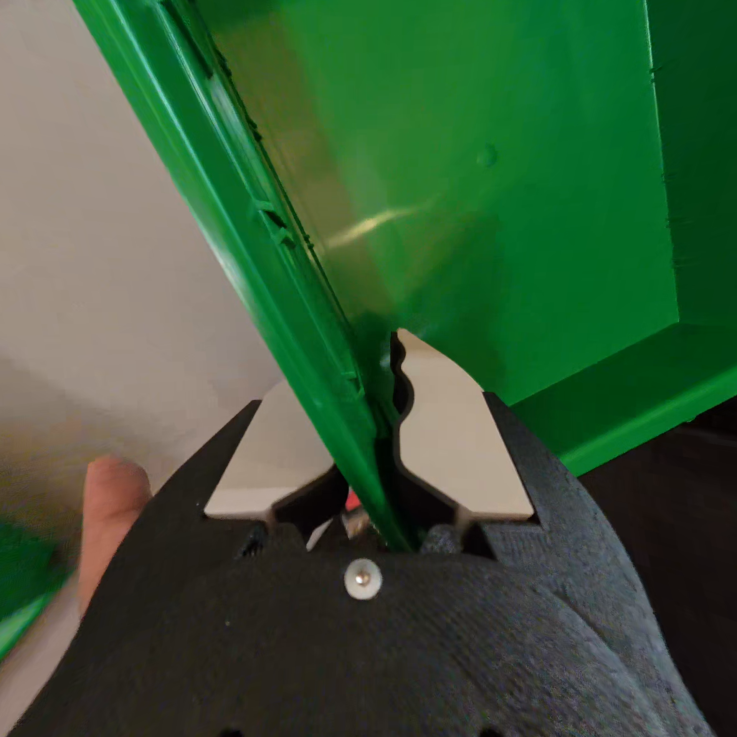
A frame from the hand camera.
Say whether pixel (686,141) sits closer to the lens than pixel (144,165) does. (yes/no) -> Yes
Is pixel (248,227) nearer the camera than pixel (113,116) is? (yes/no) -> Yes
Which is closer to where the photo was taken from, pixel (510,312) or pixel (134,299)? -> pixel (510,312)
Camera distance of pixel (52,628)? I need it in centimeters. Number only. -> 21.9
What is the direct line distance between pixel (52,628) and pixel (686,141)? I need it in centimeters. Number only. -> 49.9
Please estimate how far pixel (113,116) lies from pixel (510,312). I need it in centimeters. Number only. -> 32.8
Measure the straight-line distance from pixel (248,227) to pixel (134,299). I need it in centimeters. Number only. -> 23.8
